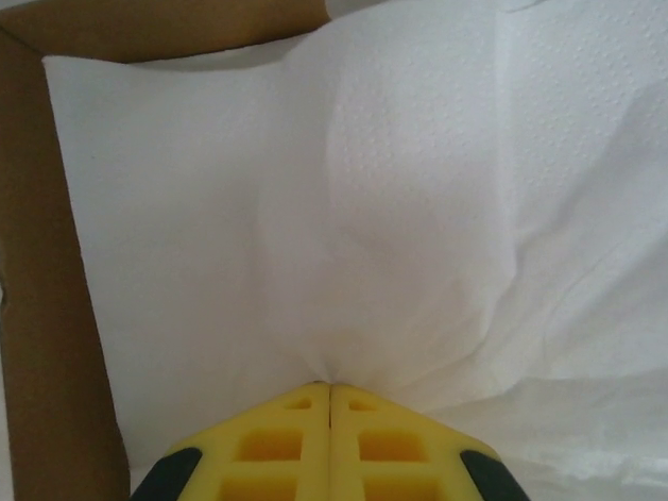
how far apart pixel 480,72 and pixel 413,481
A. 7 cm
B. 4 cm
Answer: A
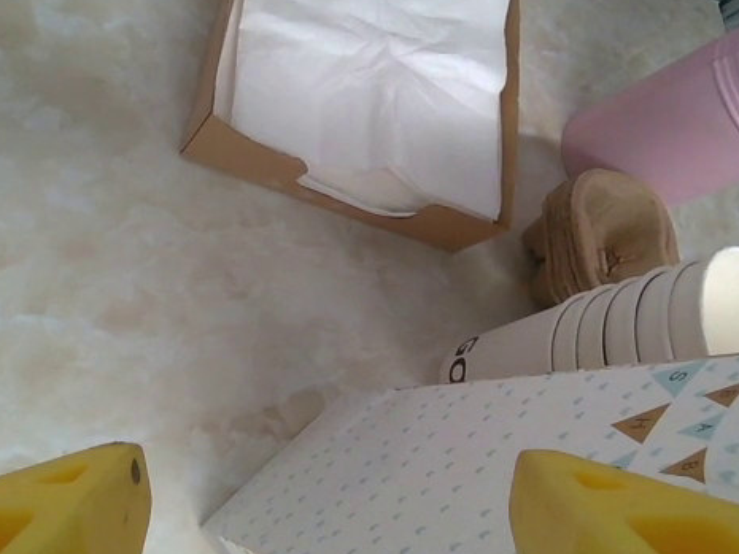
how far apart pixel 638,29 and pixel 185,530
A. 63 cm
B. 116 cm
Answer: A
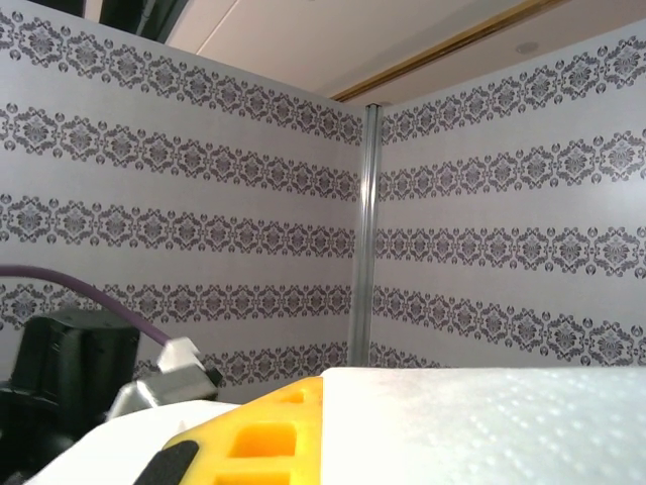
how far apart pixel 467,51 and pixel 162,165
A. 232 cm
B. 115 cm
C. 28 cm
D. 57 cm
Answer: A
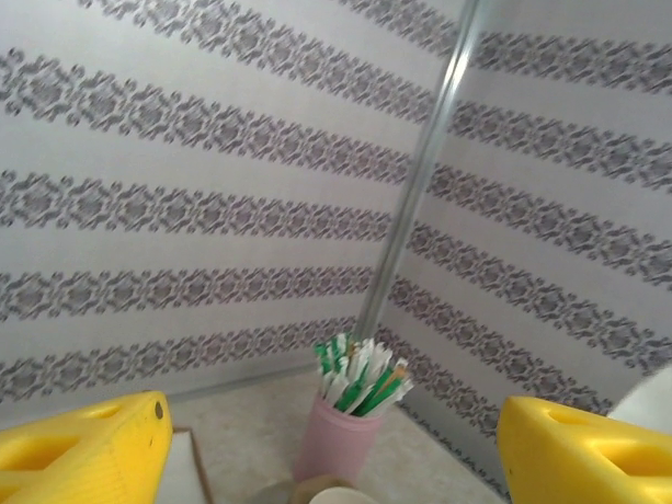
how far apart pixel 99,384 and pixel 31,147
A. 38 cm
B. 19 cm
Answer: A
